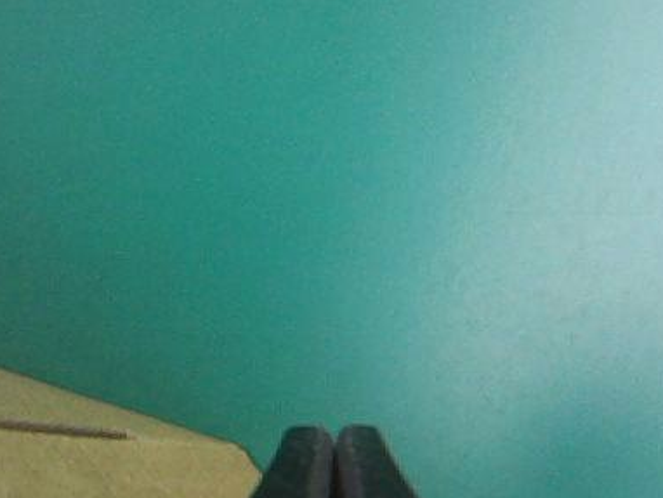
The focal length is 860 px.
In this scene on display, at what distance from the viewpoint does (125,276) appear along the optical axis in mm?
292

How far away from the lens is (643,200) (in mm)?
241

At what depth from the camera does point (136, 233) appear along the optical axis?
11.56 inches

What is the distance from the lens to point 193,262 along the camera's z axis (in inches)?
11.20

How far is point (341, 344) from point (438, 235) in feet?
0.15

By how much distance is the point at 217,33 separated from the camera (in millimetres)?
296

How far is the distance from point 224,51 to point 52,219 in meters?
0.09

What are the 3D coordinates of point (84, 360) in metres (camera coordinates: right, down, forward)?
(-0.085, 0.038, 0.292)

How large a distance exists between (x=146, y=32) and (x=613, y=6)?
0.514 feet

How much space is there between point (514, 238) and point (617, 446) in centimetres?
6.4

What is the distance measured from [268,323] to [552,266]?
8.9 cm

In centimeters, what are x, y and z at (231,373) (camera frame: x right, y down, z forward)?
(-3.2, 4.0, 27.4)

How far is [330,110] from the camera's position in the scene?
27.7cm

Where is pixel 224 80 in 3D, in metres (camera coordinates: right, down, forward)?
(-0.036, -0.057, 0.292)

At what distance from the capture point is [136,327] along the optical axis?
11.32 inches

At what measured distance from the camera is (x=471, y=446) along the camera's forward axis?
0.25 m

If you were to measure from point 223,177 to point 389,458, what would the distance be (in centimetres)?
19.0

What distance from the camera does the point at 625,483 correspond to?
0.759ft
